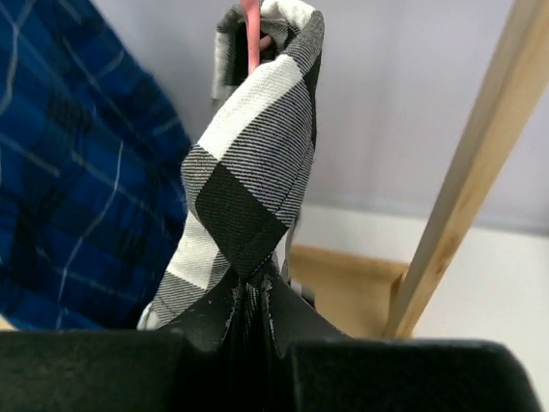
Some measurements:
Is point (189, 81) less than 110 centimetres from the camera?
a. No b. Yes
b

How far does point (96, 122) lie from the point of view of this shot?
a. 73.3 centimetres b. 40.1 centimetres
b

Where along the depth axis is point (62, 298), counting from the camera?
a. 173.7 centimetres b. 38.0 centimetres c. 63.1 centimetres d. 104.7 centimetres
b

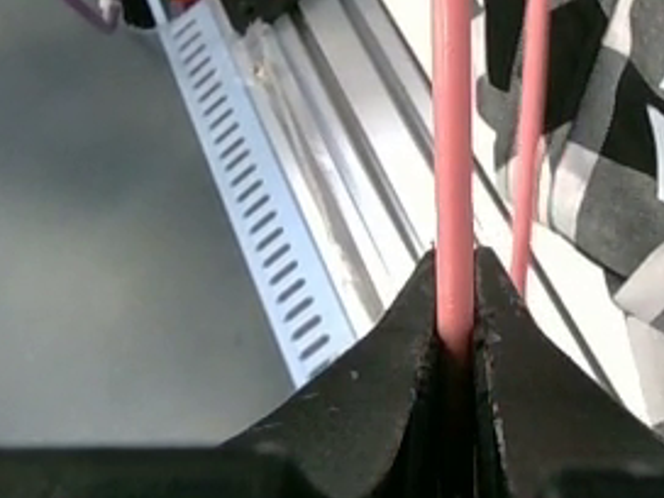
Is point (609, 264) less than 10 centimetres from the camera?
a. Yes b. No
b

How far does point (45, 59) lie from the point of view of this shot?
a. 40.9 centimetres b. 65.9 centimetres
b

Where along the depth axis is point (308, 323), counting from the camera?
a. 47.2 centimetres b. 22.6 centimetres
a

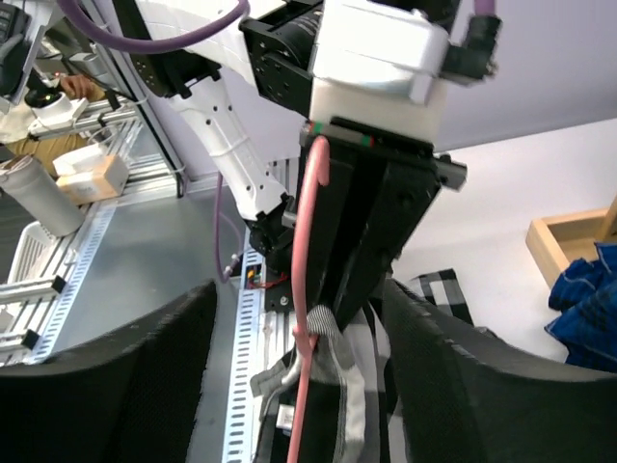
Is point (442, 51) less than 5 centimetres from the camera?
a. Yes b. No
b

How far does point (598, 115) lie from the point of view of this shot?
a. 116.5 centimetres b. 81.4 centimetres
b

Where along the depth axis is point (377, 216), counting from the camera?
a. 10.2 centimetres b. 17.2 centimetres
b

